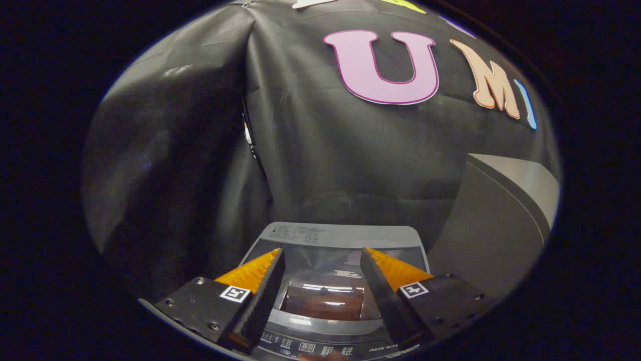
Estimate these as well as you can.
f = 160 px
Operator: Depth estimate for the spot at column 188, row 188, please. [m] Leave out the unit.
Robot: 0.224
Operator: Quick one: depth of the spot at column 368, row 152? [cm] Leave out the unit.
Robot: 28.0
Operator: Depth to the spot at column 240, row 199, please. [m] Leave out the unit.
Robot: 0.305
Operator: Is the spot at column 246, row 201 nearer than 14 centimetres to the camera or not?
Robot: No
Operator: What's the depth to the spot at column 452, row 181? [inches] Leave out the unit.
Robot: 9.8
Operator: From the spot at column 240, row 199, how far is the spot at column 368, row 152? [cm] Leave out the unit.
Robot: 27.1
